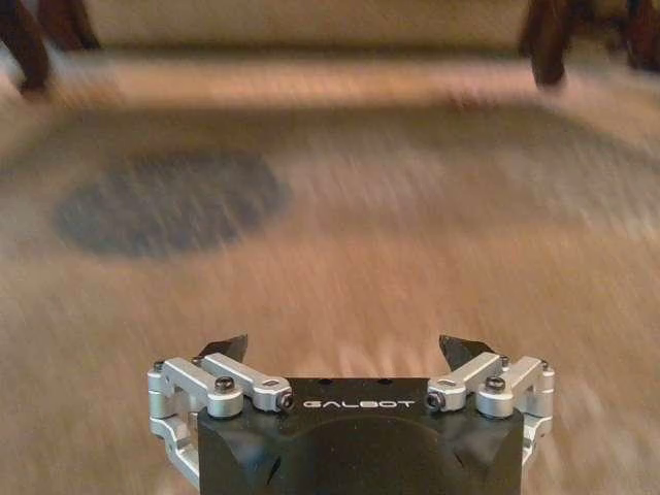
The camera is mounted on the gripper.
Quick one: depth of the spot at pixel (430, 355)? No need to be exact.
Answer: Approximately 36 cm
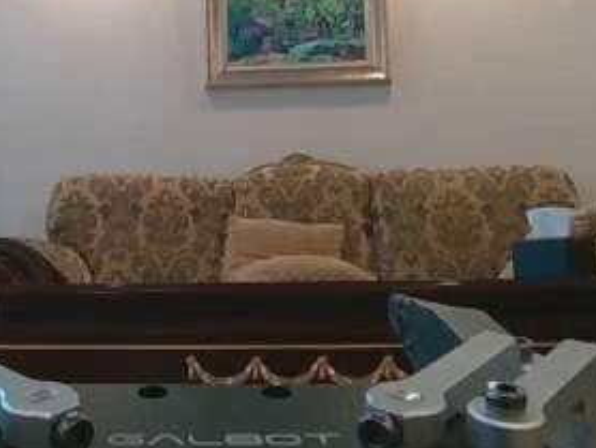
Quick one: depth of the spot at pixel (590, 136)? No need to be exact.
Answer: Approximately 381 cm
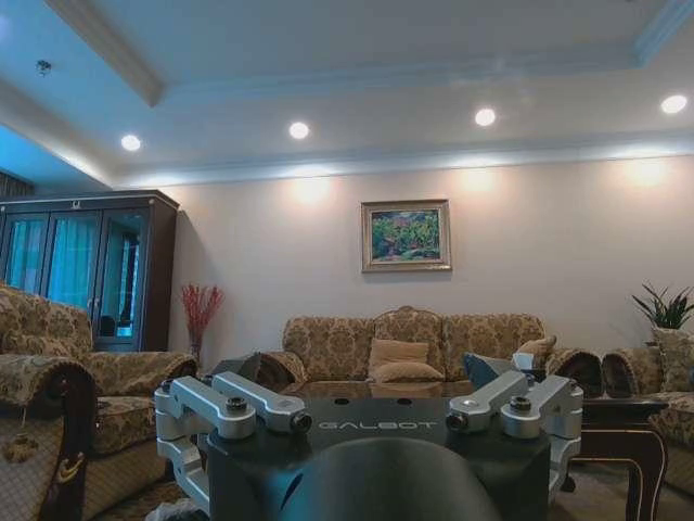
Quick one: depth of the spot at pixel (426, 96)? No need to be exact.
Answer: Approximately 329 cm
